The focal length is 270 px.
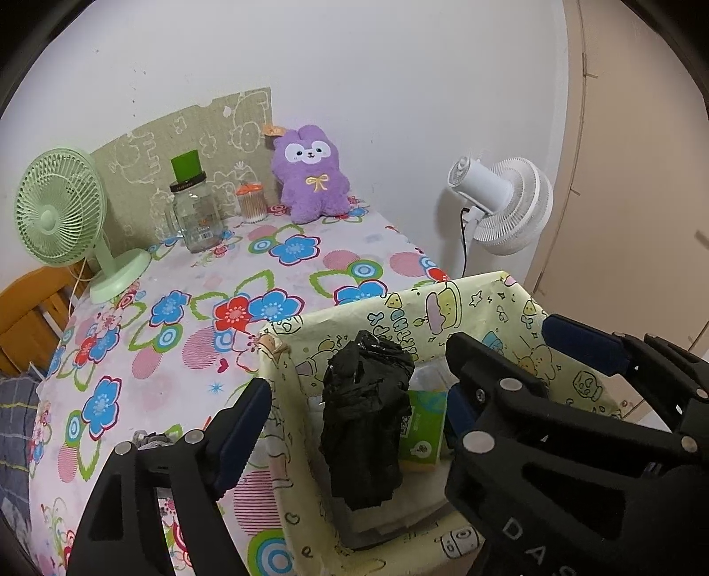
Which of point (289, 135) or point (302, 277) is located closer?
point (302, 277)

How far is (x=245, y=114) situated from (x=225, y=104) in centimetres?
5.3

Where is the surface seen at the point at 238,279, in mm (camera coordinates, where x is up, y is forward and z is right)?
(45, 371, -173)

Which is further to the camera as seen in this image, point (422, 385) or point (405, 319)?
point (422, 385)

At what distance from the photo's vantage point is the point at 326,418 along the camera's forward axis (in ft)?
0.47

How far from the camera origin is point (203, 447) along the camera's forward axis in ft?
0.22

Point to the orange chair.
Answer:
[26,310]

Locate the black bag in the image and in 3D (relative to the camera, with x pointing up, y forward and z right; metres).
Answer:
(364, 425), at (-0.058, 0.129, 0.004)

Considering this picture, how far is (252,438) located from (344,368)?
7.3cm

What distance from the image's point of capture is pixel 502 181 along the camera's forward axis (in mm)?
562

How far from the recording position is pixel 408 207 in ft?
2.39

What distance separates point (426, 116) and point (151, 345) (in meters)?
0.76

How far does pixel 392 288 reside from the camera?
0.34 metres

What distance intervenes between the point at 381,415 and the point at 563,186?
3.840 feet

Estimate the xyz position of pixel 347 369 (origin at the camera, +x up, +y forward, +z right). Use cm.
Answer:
(-3.3, 14.9, -0.6)

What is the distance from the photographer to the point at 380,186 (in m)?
0.66

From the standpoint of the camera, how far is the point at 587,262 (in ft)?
2.54

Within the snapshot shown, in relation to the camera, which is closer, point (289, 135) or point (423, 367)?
point (423, 367)

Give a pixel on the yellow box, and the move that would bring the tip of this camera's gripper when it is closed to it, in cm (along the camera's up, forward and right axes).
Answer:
(443, 306), offset (3.7, 6.4, 6.3)

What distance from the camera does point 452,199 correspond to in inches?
30.03
